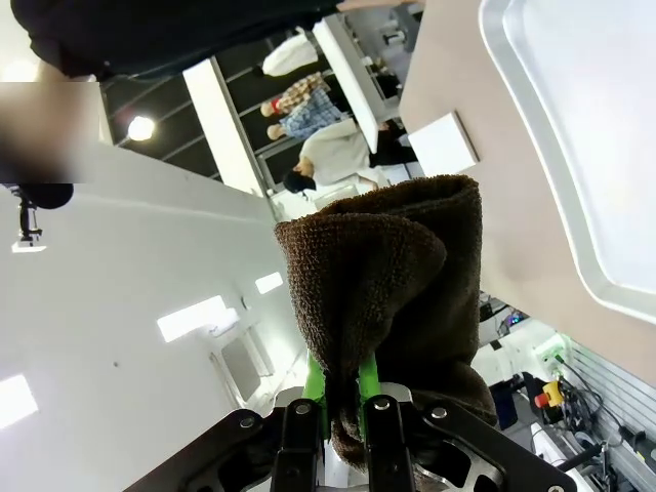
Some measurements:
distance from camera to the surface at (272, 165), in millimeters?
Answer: About 6731 mm
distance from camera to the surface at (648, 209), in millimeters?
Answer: About 244 mm
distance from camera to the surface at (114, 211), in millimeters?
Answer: About 2430 mm
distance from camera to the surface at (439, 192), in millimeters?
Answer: About 138 mm
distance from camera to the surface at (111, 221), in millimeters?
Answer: About 2354 mm
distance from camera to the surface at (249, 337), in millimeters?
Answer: About 3630 mm
